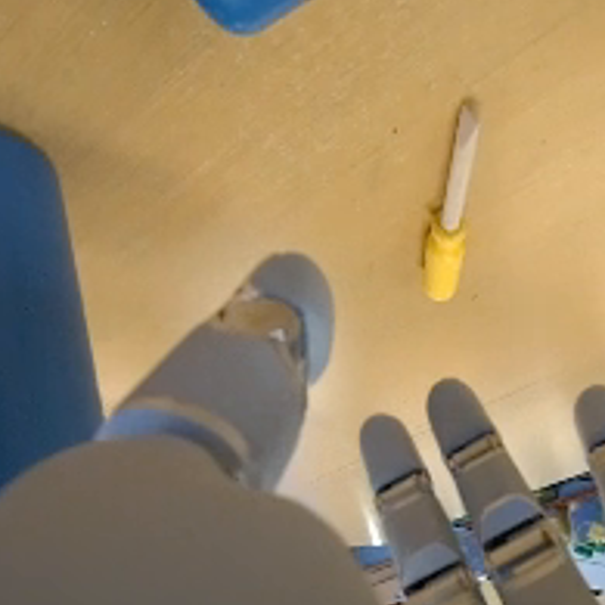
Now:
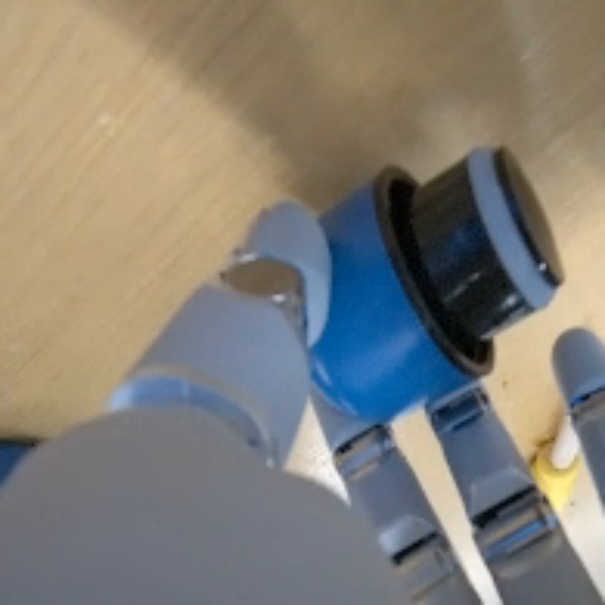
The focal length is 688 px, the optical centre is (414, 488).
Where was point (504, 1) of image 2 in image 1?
out of view
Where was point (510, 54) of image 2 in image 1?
out of view
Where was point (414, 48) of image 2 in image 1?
out of view
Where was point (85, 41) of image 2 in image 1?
out of view
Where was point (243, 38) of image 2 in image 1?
out of view
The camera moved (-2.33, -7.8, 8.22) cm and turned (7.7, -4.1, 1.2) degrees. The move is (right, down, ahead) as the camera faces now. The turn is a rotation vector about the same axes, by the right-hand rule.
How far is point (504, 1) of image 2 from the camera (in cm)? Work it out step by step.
In image 1: out of view, so can't triangulate
Depth by eye ≈ 13.3 cm
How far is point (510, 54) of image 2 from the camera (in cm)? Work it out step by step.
In image 1: out of view, so can't triangulate
Depth by eye ≈ 14.4 cm
